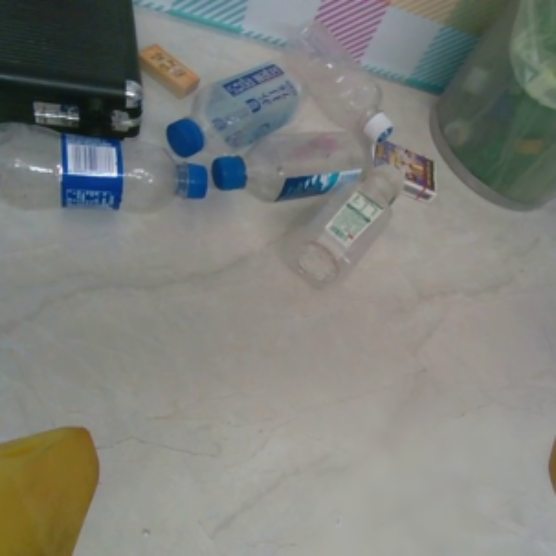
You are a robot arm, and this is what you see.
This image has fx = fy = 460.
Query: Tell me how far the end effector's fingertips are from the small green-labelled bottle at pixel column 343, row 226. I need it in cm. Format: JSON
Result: {"result_cm": 31.4}
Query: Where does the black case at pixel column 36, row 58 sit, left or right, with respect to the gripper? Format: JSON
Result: {"result": "left"}
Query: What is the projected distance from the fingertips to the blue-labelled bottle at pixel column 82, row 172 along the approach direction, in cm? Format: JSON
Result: {"result_cm": 26.4}
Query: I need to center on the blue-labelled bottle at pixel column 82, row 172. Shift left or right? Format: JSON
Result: {"result": "left"}
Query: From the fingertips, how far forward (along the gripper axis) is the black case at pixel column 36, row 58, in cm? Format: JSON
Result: {"result_cm": 31.7}
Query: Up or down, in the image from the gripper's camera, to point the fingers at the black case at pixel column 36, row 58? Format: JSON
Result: {"result": "up"}
